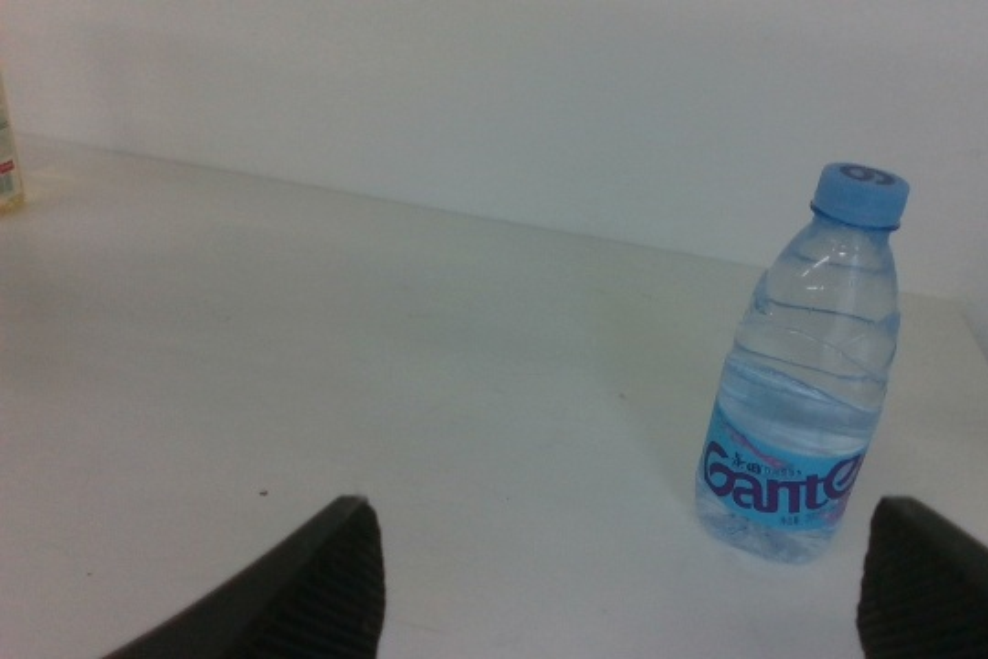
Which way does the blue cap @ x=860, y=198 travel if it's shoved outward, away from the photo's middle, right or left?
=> right
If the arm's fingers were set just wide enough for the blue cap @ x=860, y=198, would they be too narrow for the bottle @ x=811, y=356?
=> yes
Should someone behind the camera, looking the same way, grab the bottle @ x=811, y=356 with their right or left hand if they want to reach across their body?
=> left
